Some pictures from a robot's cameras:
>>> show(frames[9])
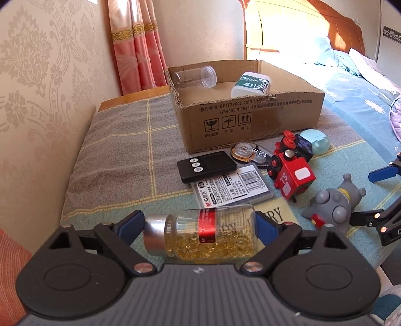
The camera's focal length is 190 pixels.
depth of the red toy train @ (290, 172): 173 millimetres
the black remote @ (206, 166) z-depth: 231 millimetres
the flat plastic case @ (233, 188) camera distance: 211 millimetres
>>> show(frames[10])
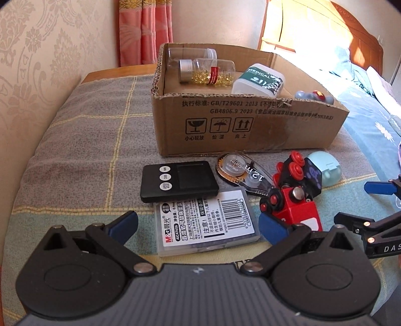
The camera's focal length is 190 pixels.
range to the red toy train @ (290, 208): 121 millimetres
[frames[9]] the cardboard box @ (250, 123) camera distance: 256 millimetres
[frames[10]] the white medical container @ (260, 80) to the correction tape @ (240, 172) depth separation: 46 millimetres
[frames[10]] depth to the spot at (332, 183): 193 millimetres
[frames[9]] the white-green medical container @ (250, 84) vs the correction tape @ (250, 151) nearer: the correction tape
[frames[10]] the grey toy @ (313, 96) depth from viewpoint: 177 millimetres
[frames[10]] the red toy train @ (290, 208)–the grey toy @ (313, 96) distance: 143 millimetres
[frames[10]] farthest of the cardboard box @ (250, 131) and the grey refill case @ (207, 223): the cardboard box
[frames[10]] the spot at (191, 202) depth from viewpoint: 164 millimetres
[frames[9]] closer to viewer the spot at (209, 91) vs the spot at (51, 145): the spot at (51, 145)
